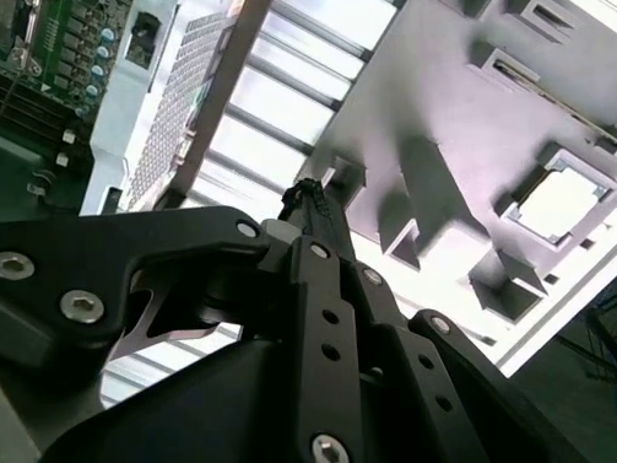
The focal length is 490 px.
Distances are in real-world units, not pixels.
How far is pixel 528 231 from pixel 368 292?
11.81 inches

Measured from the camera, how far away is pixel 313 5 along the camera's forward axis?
330mm

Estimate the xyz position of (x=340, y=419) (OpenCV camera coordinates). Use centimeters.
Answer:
(0.5, 2.8, 7.1)

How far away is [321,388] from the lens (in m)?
0.075

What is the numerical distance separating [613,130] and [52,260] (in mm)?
380

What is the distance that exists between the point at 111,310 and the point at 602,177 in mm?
373

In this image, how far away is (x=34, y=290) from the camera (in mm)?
71

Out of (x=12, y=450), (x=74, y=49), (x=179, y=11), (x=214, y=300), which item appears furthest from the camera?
(x=74, y=49)

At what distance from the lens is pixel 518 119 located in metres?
0.353

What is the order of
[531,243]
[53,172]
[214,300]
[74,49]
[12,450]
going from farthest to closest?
[531,243]
[53,172]
[74,49]
[214,300]
[12,450]

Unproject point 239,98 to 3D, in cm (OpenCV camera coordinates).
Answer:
(-5.1, -9.8, 36.2)

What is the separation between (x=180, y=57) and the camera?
219mm

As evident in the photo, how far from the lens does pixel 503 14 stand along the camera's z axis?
32.1 cm

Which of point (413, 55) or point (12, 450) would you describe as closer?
point (12, 450)

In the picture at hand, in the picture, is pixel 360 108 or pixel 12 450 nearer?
pixel 12 450

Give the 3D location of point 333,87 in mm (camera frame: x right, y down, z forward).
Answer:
(17, -103, 355)

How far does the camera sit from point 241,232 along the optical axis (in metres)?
0.114

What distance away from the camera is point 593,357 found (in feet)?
3.739

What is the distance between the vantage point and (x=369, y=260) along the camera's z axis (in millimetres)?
420

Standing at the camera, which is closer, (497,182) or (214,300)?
(214,300)

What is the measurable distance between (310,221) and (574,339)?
59.23 inches

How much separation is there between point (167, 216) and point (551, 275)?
0.399 metres

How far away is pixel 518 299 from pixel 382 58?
21.6 cm
